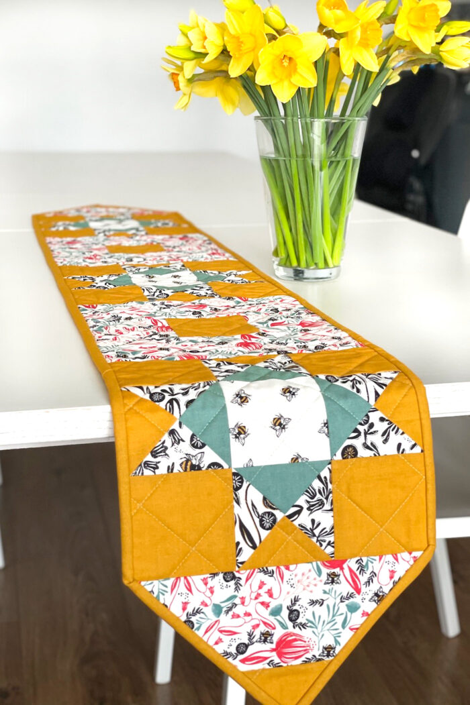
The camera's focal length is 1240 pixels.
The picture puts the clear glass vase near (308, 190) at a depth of 1.574 meters.
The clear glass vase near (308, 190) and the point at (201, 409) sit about 0.510 meters from each other.
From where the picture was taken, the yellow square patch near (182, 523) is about 1.137 meters away.
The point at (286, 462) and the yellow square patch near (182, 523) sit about 0.112 meters from each other.
